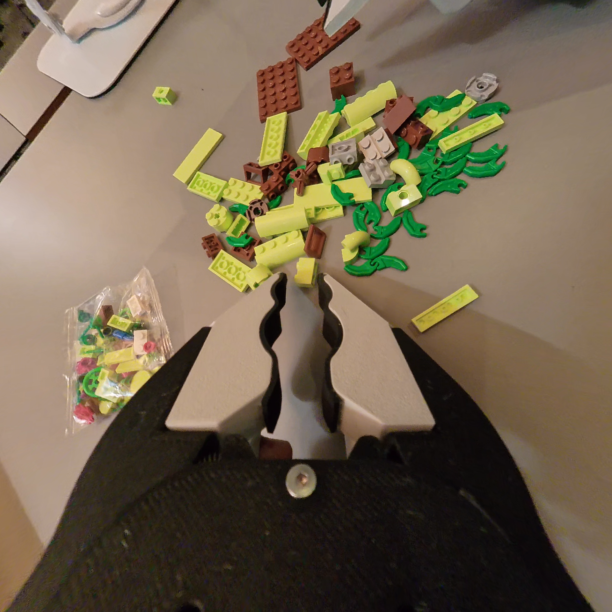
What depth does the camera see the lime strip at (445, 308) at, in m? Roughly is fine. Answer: 0.13 m
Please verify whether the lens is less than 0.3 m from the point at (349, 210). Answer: yep
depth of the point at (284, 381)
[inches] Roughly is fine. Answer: 6 in
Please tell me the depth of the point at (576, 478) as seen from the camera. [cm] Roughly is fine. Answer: 10 cm
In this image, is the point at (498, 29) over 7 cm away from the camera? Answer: yep
